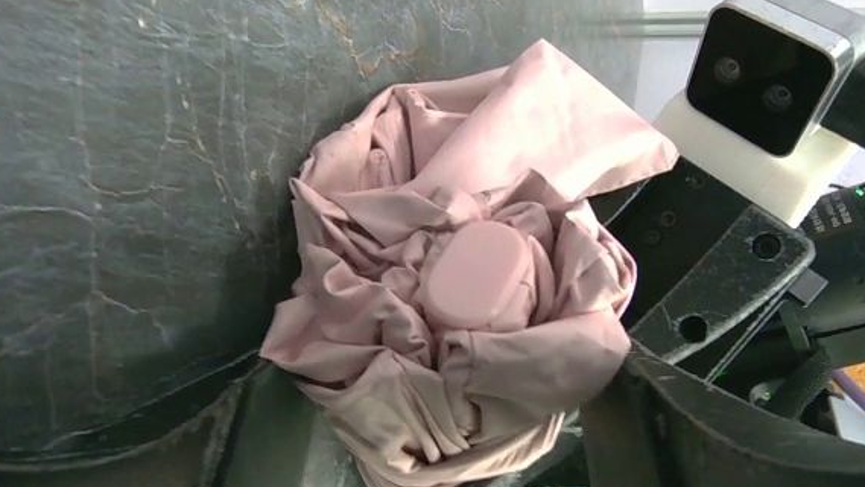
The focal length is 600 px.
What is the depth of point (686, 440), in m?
0.078
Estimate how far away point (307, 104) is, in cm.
13.9
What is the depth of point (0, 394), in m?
0.082
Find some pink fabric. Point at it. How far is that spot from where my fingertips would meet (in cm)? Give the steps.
Where the fingertips would meet: pixel (443, 333), depth: about 14.9 cm
Pink fabric: pixel (437, 408), depth: about 11.7 cm
Forward = object depth - fingertip depth = 11.7 - 14.9 = -3.2 cm
Right of the fingertips: about -0.1 cm
Down from the fingertips: about 1.1 cm
Distance = sqrt(forward^2 + right^2 + down^2) = sqrt((-3.2)^2 + (-0.1)^2 + 1.1^2) = 3.4 cm
